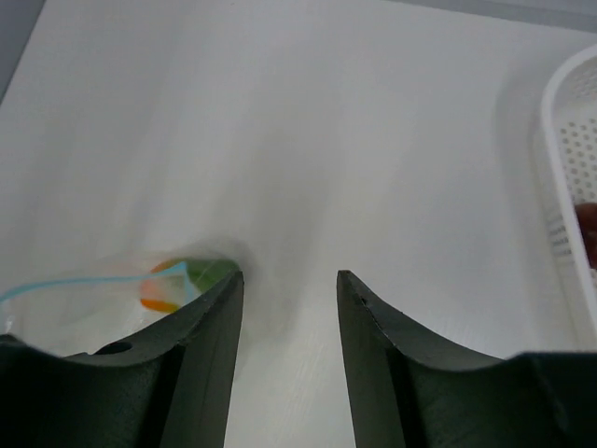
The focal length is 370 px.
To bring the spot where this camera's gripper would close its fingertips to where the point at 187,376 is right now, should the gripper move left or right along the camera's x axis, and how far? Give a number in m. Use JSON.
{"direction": "left", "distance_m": 0.018}

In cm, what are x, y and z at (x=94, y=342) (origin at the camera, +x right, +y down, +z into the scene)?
(-26.7, 15.1, 47.5)

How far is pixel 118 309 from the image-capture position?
0.476 metres

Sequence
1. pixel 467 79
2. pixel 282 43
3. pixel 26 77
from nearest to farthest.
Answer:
pixel 467 79 < pixel 282 43 < pixel 26 77

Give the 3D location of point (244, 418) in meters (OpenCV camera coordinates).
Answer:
(-0.063, 0.225, 0.426)

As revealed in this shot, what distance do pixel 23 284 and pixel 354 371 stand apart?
568 millimetres

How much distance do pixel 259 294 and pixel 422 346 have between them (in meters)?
0.381

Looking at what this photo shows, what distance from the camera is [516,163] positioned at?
0.416 metres

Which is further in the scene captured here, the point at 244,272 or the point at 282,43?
the point at 282,43

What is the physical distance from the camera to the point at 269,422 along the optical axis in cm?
42.1

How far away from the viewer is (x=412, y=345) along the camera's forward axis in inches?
2.99

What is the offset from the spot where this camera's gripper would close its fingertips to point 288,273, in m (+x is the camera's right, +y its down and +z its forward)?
(-0.008, 0.036, 0.294)

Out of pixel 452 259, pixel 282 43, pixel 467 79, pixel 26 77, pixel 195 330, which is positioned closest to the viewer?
pixel 195 330

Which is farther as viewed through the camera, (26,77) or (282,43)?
(26,77)

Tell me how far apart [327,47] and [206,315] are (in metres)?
0.475

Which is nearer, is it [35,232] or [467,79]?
[467,79]

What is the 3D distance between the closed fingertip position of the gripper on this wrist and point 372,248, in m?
0.295

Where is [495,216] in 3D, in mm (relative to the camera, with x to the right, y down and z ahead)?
(223, -13, 411)

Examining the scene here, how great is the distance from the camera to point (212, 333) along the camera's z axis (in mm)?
90

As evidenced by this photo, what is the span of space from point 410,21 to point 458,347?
0.502 meters

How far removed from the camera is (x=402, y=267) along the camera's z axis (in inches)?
16.54

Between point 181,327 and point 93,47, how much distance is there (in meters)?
0.629

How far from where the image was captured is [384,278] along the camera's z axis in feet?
1.383

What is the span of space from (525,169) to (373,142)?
0.175m

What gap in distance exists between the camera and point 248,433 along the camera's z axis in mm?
423

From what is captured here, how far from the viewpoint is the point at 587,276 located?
1.017 ft

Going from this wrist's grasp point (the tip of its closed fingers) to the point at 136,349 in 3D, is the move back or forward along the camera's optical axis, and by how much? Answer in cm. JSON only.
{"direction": "back", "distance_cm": 7.8}
